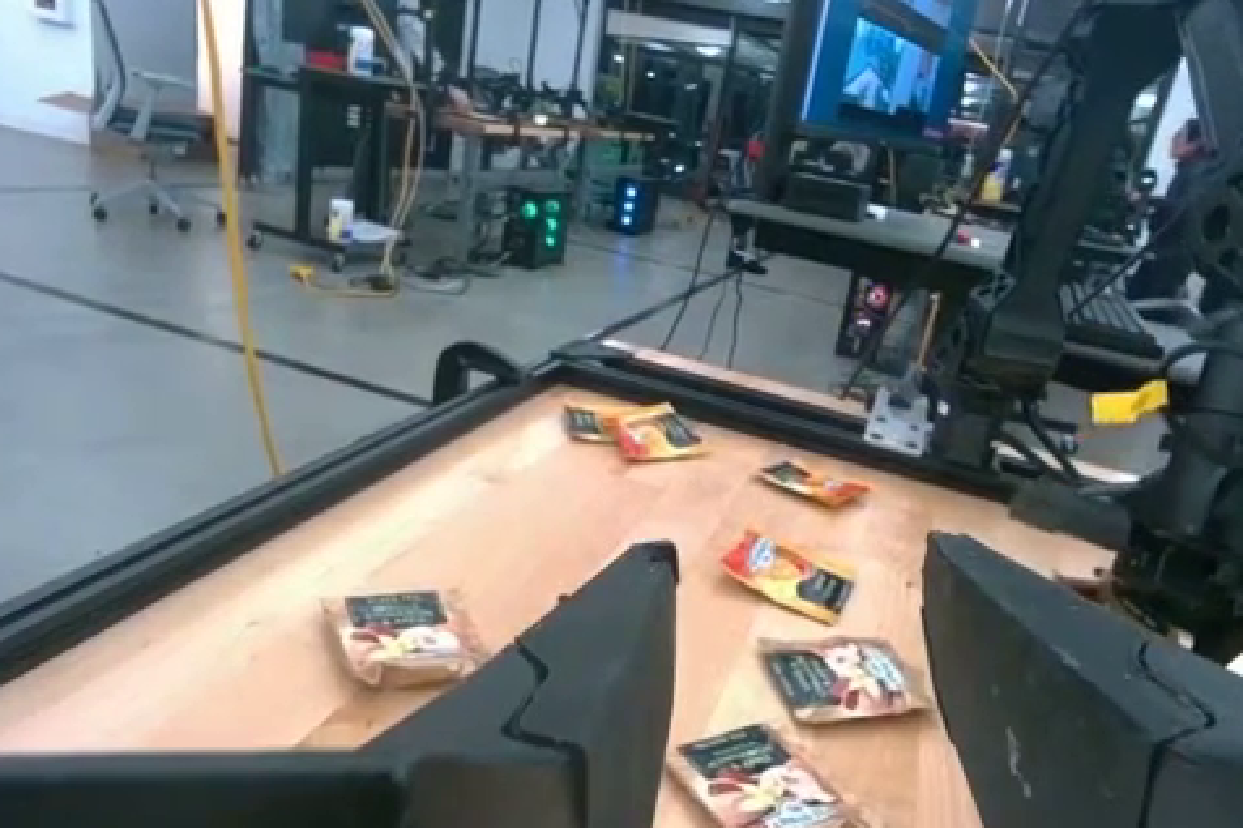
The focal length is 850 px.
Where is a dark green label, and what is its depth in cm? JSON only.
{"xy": [408, 609], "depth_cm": 40.6}
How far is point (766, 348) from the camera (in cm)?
369.0
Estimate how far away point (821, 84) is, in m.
1.205
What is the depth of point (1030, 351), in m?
0.663
